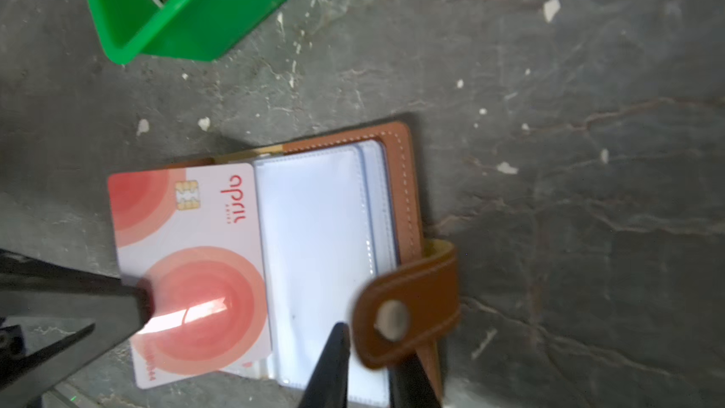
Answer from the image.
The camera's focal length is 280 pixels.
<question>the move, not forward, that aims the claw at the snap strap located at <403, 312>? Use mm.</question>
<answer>10 millimeters to the right and 25 millimeters up should do it.</answer>
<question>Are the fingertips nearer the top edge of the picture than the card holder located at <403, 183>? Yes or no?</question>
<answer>No.</answer>
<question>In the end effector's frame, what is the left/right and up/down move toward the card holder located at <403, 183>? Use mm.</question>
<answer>The in-plane displacement from the gripper axis to the card holder located at <403, 183> amounts to 13 millimeters to the right and 39 millimeters up.</answer>
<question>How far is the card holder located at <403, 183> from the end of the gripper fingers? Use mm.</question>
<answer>The fingertips are 50 millimeters from the card holder located at <403, 183>.</answer>
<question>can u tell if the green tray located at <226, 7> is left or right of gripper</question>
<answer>Looks like left.</answer>
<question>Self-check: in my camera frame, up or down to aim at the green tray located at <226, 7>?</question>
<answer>Up, in the camera frame.</answer>
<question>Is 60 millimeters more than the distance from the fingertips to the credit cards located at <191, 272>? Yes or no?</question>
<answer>No.</answer>
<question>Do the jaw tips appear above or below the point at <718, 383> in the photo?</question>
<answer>The jaw tips appear above the point at <718, 383> in the photo.</answer>
